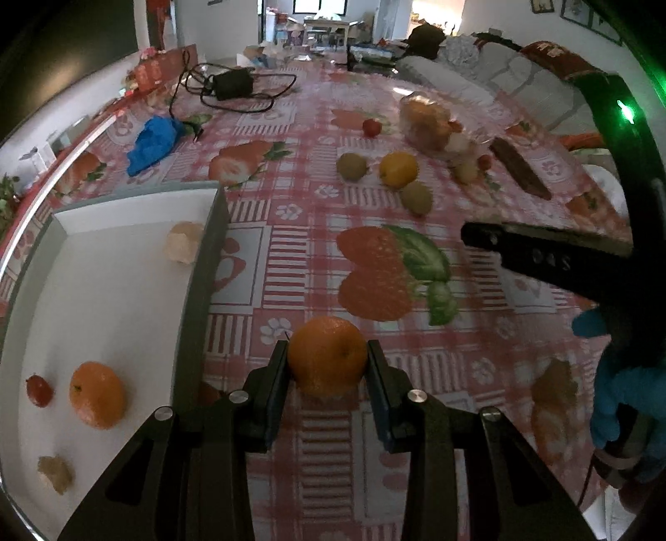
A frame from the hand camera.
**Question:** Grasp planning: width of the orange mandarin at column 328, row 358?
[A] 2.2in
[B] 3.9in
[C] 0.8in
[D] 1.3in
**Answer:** D

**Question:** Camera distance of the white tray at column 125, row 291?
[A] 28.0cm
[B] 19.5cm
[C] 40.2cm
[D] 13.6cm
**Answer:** D

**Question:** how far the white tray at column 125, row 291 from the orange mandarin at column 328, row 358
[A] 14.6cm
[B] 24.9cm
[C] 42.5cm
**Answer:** A

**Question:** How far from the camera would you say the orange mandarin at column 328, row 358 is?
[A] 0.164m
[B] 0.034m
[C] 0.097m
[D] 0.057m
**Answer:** C

